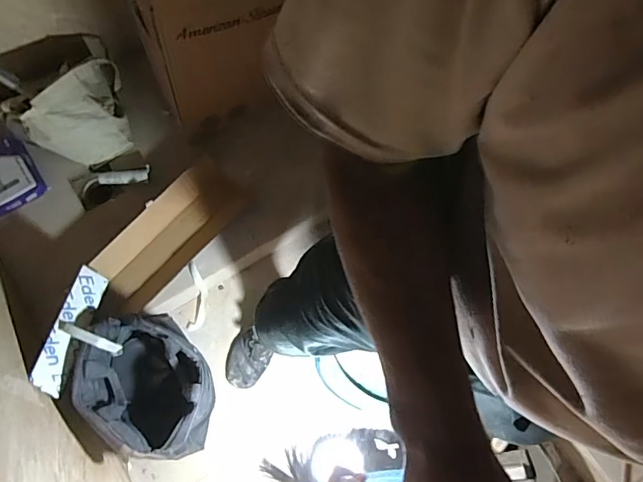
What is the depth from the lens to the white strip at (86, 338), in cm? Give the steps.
Edges: (57, 325), (122, 351)
Real size parallel to the image plane ~ 15.7 cm
Size in pixels = sqrt((122 - 57)**2 + (351 - 325)**2) = 70 px
Focal length ~ 470 px
Depth = focal length * real size / size in pixels = 470 * 15.7 / 70 = 105.4 cm
